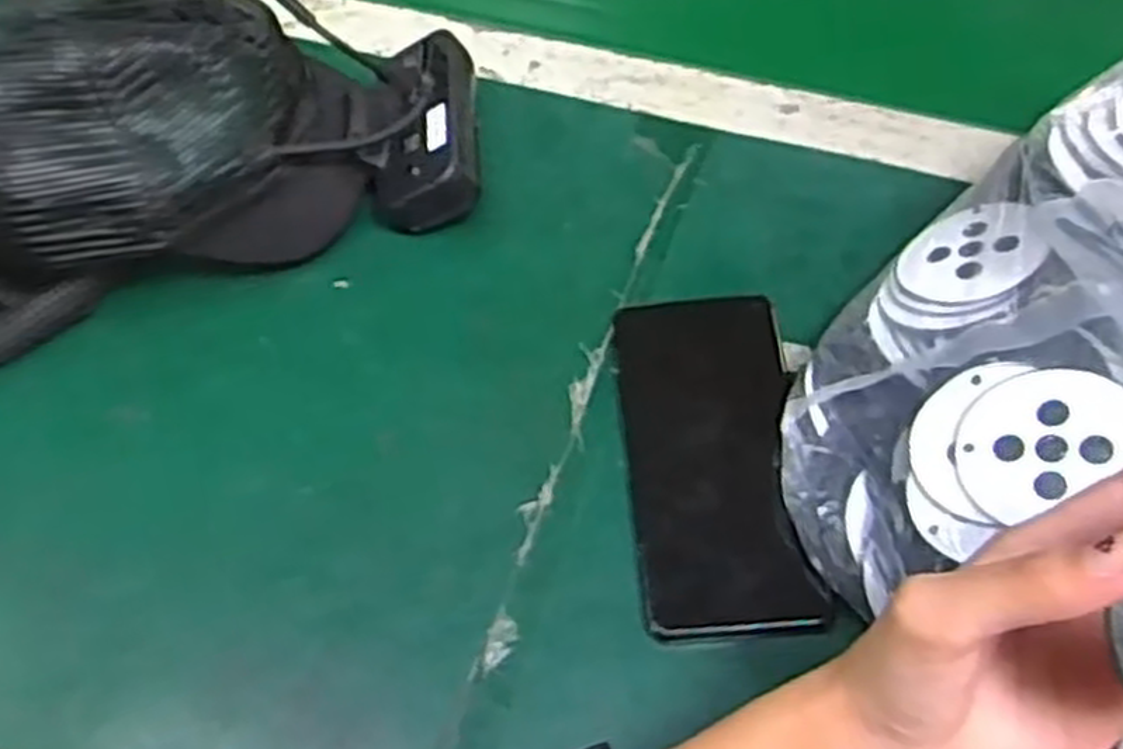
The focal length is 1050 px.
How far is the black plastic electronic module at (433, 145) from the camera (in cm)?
52.3
